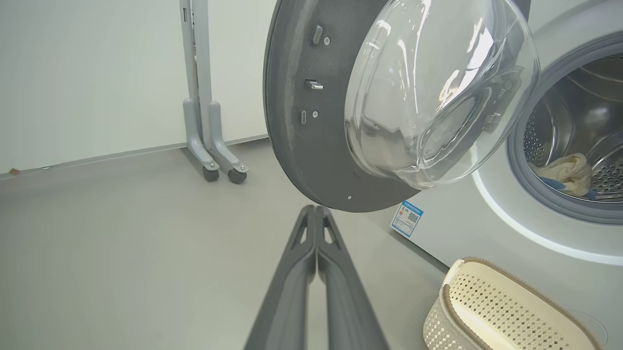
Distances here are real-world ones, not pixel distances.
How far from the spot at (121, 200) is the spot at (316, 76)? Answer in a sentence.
The 3D distance between the spot at (316, 76) and the spot at (121, 200) comes to 717 millimeters.
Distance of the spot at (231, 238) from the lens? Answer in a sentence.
Along the camera's viewing axis, the spot at (231, 238) is 615 millimeters out.
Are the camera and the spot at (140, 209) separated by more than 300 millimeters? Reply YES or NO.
YES
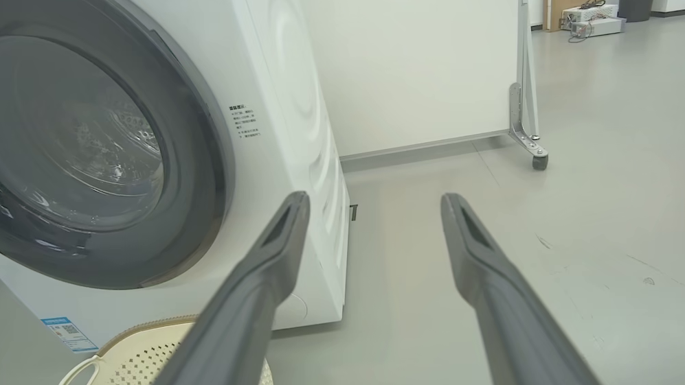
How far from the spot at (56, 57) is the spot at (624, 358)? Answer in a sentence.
The 3D distance between the spot at (624, 358) and the spot at (56, 57) comes to 870 millimeters.
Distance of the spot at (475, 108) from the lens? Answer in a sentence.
Along the camera's viewing axis, the spot at (475, 108) is 1002 millimeters out.
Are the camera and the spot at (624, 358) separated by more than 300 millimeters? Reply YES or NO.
YES
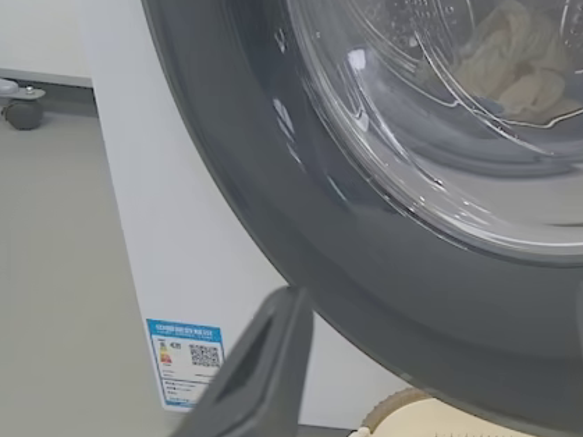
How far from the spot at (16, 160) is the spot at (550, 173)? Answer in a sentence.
The 3D distance between the spot at (550, 173) and the spot at (16, 160) comes to 823 millimeters.
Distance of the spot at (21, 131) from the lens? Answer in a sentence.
Along the camera's viewing axis, the spot at (21, 131) is 1123 millimeters out.
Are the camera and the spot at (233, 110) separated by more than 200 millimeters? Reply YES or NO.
YES
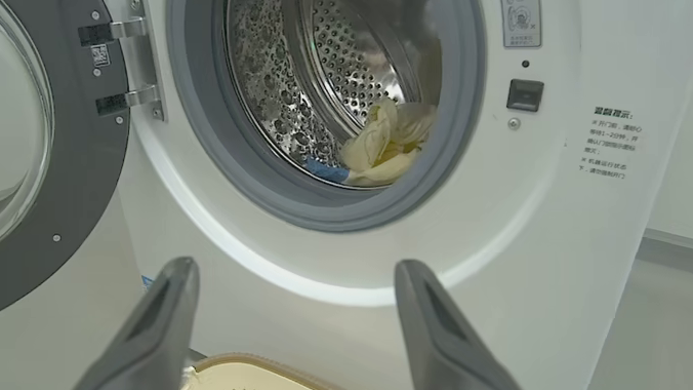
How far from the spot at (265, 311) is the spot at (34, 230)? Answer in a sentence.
The 3D distance between the spot at (34, 230) and the spot at (265, 311) comes to 257 millimeters.
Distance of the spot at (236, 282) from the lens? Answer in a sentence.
Along the camera's viewing axis, the spot at (236, 282) is 564 millimeters out.
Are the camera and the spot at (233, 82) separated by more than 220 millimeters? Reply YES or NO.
YES
